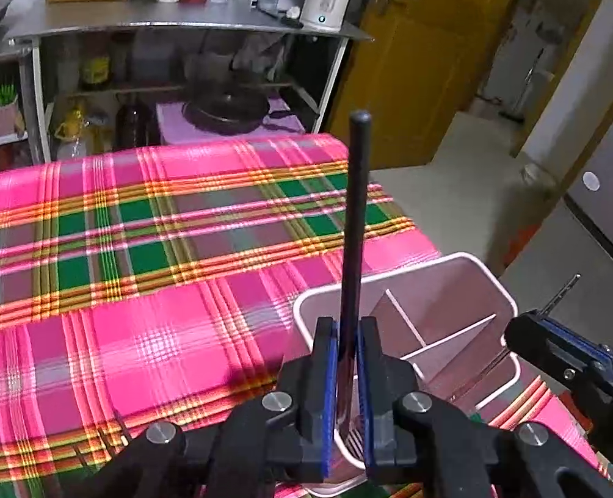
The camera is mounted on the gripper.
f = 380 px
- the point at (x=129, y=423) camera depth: 24.5 centimetres
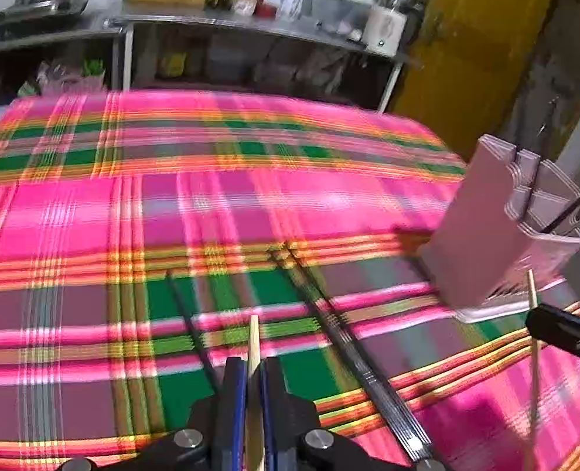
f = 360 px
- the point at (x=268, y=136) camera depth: 45.6 centimetres
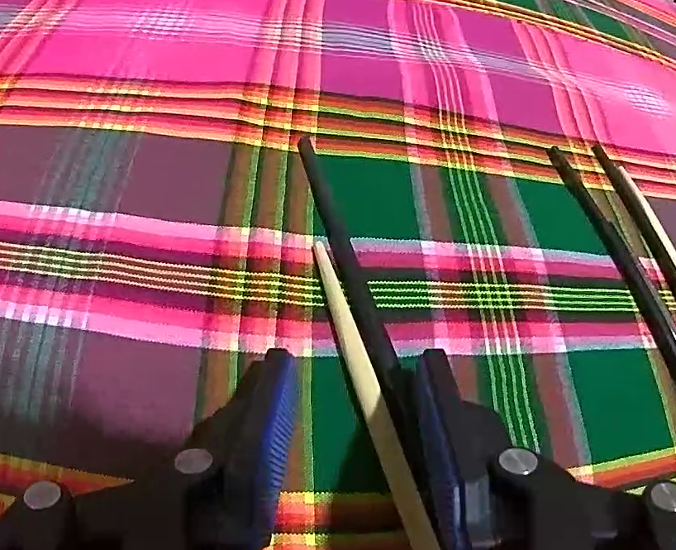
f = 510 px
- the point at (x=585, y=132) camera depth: 21.6 centimetres
